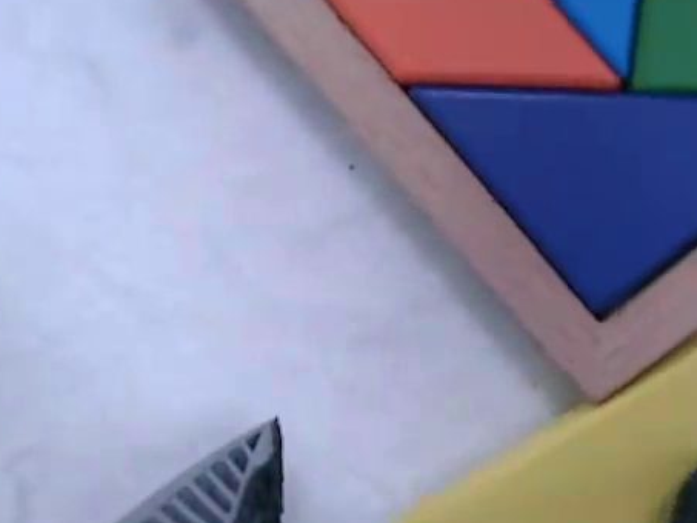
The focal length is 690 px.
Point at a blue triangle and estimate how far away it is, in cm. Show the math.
Location: (617, 180)
Endpoints: (605, 314), (613, 94)
Span in pixels = sqrt((613 - 605)**2 + (314 - 94)**2) = 220 px
Physical span ~ 3.6 cm
Distance from the camera = focal length * physical span / span in pixels = 690 * 3.6 / 220 = 11.3 cm
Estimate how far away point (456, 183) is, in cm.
11.9
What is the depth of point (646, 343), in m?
0.119
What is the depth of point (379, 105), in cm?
11.9
